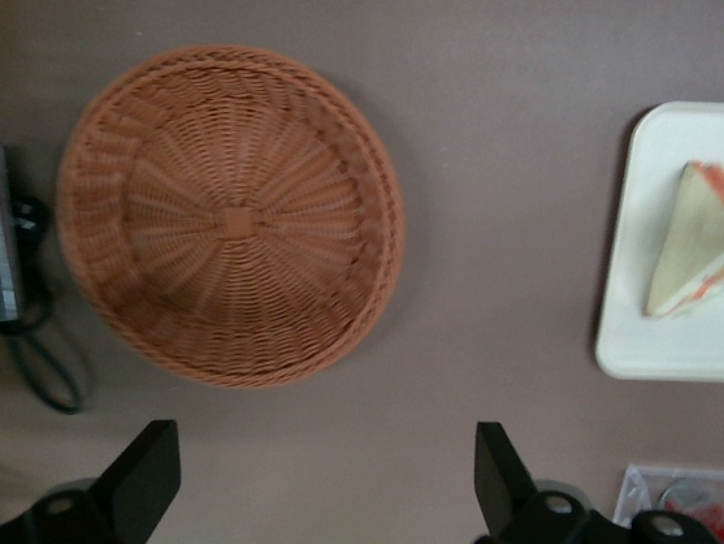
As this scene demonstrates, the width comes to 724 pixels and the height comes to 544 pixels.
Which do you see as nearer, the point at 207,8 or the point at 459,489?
the point at 207,8

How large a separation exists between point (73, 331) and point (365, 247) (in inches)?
12.48

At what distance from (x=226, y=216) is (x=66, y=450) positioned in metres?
0.334

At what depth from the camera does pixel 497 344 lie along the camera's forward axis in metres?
0.515

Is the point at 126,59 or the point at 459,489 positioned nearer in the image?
the point at 126,59

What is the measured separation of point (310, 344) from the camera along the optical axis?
18.63 inches

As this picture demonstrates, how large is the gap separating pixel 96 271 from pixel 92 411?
186mm

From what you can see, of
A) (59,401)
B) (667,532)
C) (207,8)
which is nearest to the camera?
(667,532)

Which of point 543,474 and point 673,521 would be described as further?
point 543,474

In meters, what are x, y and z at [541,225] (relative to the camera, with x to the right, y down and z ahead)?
(0.171, -0.044, 0.478)

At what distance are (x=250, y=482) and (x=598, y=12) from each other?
1.911ft

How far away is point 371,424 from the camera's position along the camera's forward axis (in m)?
0.545

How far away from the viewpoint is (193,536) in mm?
593

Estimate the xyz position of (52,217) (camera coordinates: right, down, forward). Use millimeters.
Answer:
(-298, -52, 486)

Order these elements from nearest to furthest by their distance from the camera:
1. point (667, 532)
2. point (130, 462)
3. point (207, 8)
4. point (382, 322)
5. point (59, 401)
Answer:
point (667, 532) → point (130, 462) → point (207, 8) → point (382, 322) → point (59, 401)

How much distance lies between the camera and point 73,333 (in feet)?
1.710

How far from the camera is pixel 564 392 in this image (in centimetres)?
52.9

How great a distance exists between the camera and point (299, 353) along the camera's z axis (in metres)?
0.471

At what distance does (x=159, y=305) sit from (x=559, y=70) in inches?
16.86

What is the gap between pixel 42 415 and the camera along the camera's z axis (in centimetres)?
54.9

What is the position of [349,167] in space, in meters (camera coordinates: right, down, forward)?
(-0.011, -0.093, 0.447)

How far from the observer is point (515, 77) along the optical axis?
441 mm

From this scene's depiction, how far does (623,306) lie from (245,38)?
43.8 centimetres
